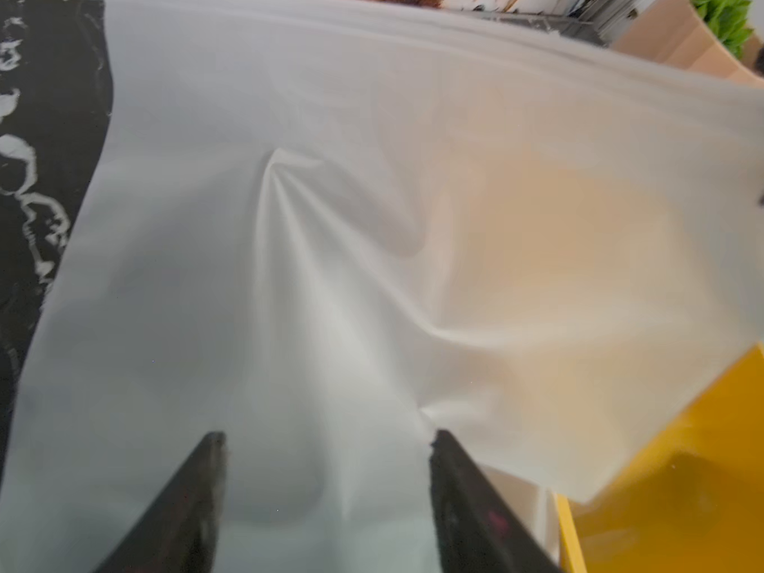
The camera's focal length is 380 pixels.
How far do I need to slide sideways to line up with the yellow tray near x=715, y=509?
11.3 in right
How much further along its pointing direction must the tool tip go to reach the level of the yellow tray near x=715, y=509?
4.0 in
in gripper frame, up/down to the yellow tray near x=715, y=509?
8.2 in down
